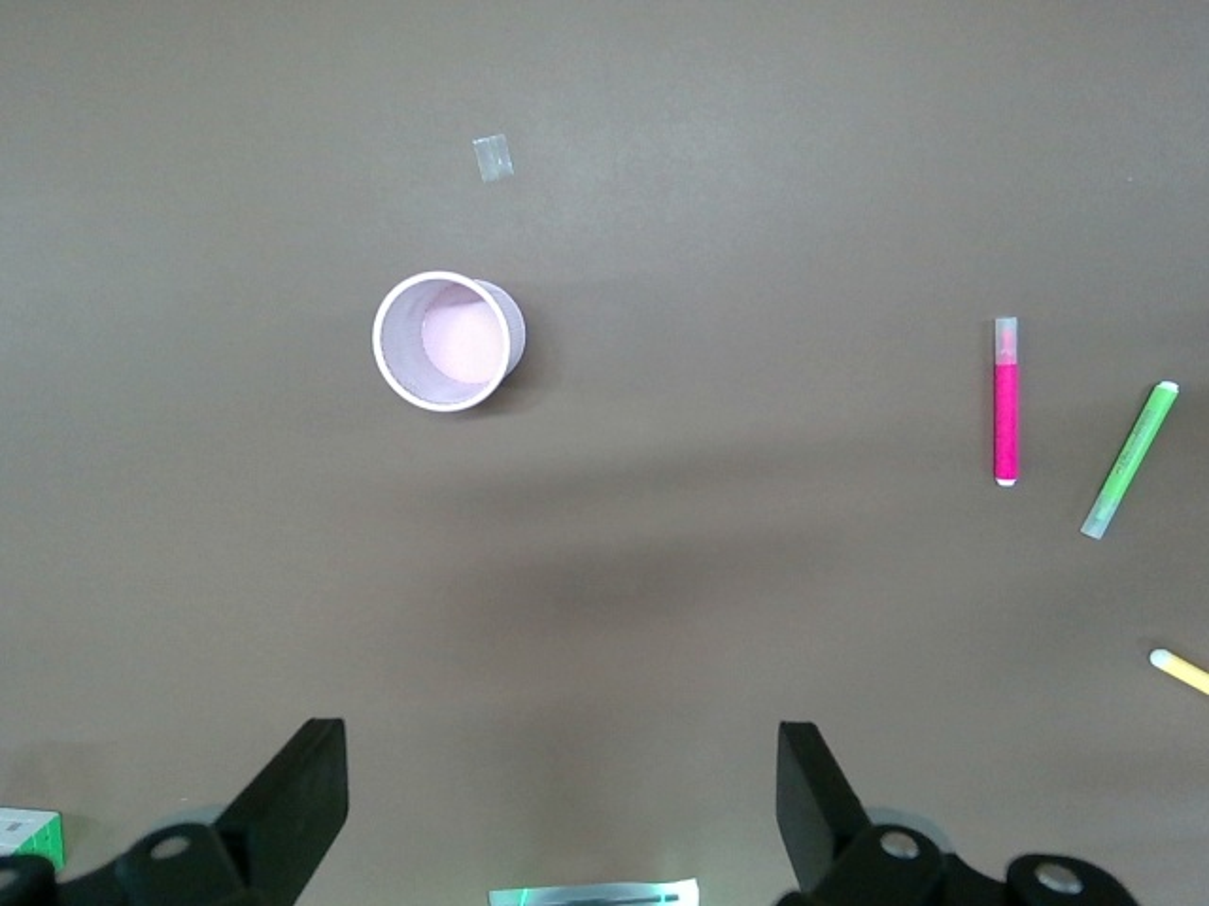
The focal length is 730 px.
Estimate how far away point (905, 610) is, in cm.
60.7
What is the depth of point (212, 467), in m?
0.596
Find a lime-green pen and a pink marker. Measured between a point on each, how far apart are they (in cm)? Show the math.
Lime-green pen: at (1164, 391), depth: about 55.1 cm
Pink marker: at (1005, 325), depth: about 55.1 cm
Offset across the image: about 13.1 cm
Depth offset = 55.1 - 55.1 = 0.0 cm
Total distance = sqrt(offset across the image^2 + depth offset^2) = sqrt(13.1^2 + 0.0^2) = 13.1 cm
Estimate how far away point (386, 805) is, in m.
0.661
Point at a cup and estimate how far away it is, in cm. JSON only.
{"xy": [446, 329], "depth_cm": 56.0}
